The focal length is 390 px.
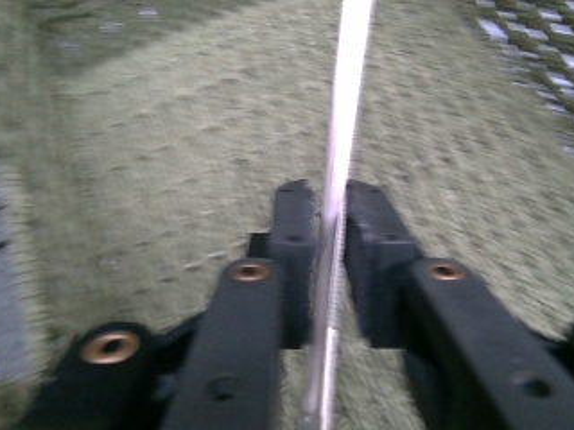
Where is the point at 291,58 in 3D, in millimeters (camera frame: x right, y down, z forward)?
(3, -96, 237)

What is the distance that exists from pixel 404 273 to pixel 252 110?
0.557 ft

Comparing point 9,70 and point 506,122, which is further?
point 506,122

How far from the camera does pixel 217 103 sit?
23.0 centimetres

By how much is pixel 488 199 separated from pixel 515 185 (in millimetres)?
17

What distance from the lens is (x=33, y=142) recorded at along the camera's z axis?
17.1 cm

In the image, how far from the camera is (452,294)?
0.068 m

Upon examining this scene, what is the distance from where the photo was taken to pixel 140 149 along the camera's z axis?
0.732ft

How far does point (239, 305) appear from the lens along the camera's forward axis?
6.6 centimetres

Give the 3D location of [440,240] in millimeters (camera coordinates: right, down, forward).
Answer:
(76, 13, 191)

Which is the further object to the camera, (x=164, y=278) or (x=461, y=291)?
(x=164, y=278)

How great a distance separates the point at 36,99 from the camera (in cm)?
19.5

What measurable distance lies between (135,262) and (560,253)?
8.32 inches

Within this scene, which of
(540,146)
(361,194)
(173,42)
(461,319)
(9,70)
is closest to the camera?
(461,319)

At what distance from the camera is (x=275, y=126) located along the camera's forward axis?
221 mm

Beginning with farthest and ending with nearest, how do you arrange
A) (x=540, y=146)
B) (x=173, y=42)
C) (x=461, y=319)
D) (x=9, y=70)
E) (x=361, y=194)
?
(x=173, y=42) > (x=540, y=146) > (x=9, y=70) > (x=361, y=194) > (x=461, y=319)

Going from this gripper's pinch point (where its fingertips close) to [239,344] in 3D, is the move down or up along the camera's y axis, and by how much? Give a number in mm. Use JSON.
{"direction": "down", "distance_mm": 24}

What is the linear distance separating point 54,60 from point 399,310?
262 millimetres

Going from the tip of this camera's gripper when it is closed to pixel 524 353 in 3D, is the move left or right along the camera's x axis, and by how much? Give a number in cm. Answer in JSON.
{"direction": "right", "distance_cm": 2.5}

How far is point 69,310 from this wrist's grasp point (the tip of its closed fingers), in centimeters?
10.8

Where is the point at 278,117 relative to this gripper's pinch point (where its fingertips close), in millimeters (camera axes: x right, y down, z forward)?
(-13, -51, 115)

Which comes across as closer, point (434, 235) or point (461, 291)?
point (461, 291)

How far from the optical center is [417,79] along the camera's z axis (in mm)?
224

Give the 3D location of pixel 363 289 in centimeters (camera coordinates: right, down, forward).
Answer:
(1.7, 1.6, 8.4)

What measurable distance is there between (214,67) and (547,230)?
0.677 ft

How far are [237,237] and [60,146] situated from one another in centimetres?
10.2

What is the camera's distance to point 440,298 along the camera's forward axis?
67 mm
